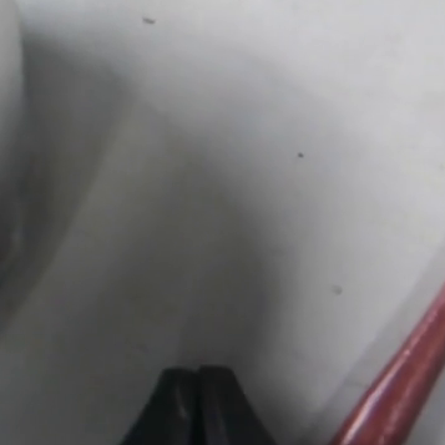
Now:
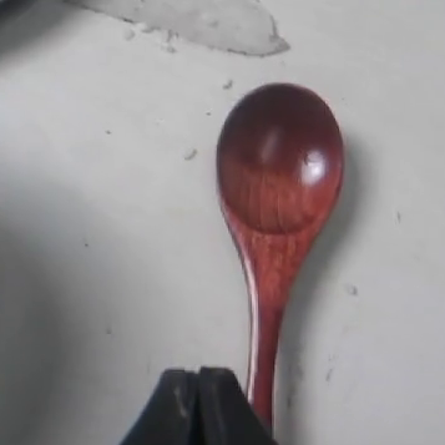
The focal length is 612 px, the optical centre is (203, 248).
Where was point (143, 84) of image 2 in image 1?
out of view
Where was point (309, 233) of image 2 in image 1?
out of view
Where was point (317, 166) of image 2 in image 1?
out of view
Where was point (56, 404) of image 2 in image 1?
[269, 384]
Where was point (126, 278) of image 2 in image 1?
[365, 204]
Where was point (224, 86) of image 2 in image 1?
out of view
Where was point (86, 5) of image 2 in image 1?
out of view
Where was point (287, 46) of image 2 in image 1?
out of view
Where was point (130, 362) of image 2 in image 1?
[374, 330]
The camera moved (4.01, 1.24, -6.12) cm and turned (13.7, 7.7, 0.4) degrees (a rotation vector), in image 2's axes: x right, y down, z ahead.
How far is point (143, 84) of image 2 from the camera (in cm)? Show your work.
Same point in image 1: out of view, so can't triangulate
Depth by eye ~ 21.3 cm
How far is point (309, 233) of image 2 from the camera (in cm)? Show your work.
Same point in image 1: out of view, so can't triangulate
Depth by eye ~ 18.5 cm
